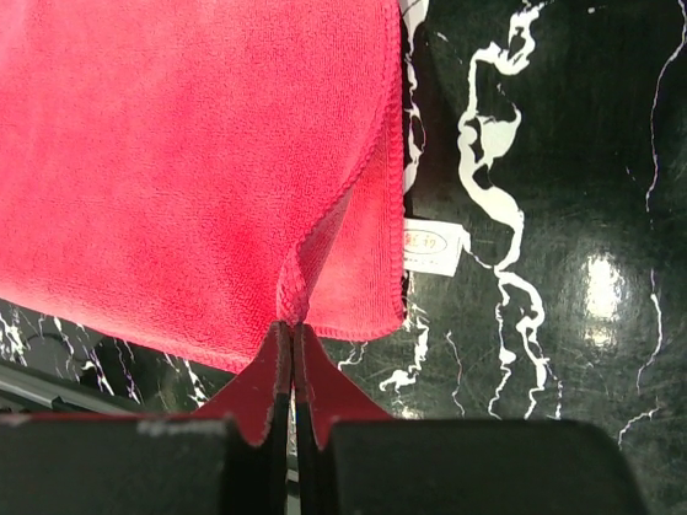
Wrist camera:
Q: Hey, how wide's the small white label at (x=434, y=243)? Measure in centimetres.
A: 2.5cm.
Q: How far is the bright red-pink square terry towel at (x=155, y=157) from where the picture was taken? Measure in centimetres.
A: 23.1cm.
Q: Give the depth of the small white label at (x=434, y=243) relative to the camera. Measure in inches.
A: 8.5in.
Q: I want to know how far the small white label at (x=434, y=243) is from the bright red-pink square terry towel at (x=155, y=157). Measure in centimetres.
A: 13.7cm.
